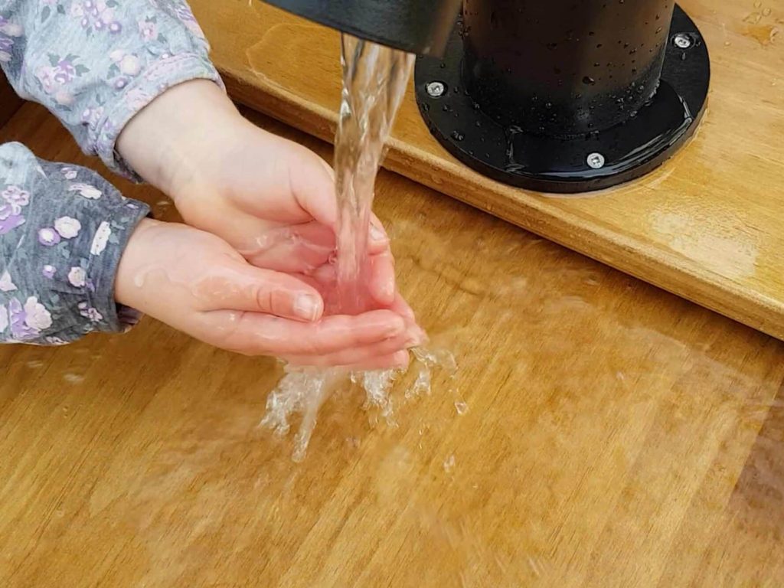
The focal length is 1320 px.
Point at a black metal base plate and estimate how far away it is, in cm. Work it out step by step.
Location: (573, 152)
Edges: (436, 135), (701, 115)
Apparent size = √((701 − 436)² + (135 − 115)²) = 266 px
Real size ≈ 12.2 cm
Distance = focal length × real size ÷ apparent size = 1320 × 12.2 ÷ 266 = 60.5 cm
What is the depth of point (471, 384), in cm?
55.9
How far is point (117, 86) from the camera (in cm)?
54.9
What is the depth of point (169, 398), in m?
0.560
